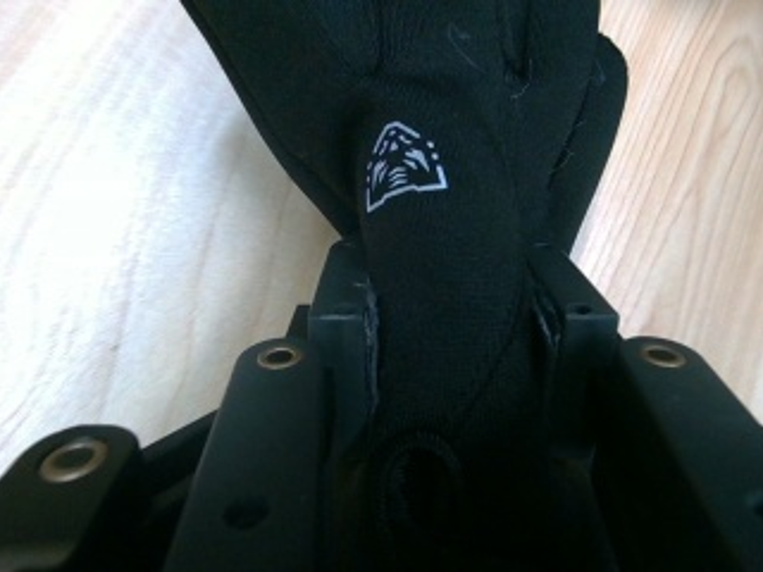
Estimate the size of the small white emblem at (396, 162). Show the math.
True span ≈ 1.4 cm
Edge pixels: (366, 171), (437, 150)
Apparent span = √((437 - 366)² + (171 - 150)²) = 74 px
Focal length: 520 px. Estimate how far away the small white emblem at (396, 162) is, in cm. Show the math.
Depth = focal length · true span / apparent span = 520 · 1.4 / 74 = 9.8 cm
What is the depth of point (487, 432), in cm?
8.5
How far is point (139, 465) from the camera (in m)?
0.06
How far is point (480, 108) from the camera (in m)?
0.10
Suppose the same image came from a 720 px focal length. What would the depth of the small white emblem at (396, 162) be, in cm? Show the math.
Depth = focal length · true span / apparent span = 720 · 1.4 / 74 = 13.6 cm
